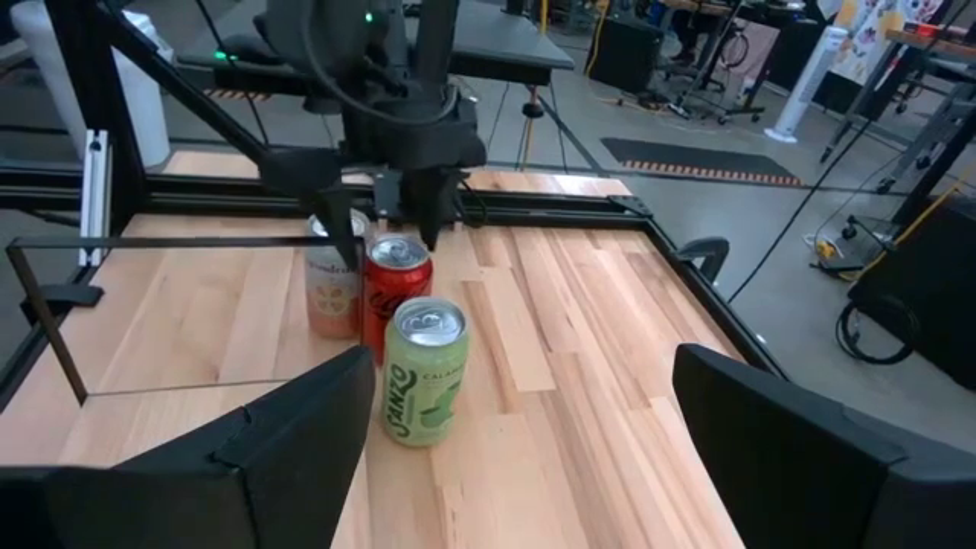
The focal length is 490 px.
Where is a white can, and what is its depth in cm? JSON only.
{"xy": [333, 282], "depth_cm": 45.6}
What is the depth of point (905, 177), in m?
3.54
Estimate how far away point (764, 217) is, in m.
2.98
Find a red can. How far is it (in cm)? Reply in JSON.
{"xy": [398, 275], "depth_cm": 42.4}
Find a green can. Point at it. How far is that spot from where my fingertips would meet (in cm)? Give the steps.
Where the fingertips would meet: at (532, 362), depth ≈ 10.9 cm
Green can: at (424, 360), depth ≈ 35.9 cm
Ahead = object depth - fingertip depth = 35.9 - 10.9 = 25.0 cm
Right of the fingertips ≈ -5.5 cm
Down from the fingertips ≈ 4.1 cm
Total distance = √(ahead² + right² + down²) = √(25.0² + (-5.5)² + 4.1²) = 25.9 cm
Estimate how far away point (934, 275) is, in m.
1.94
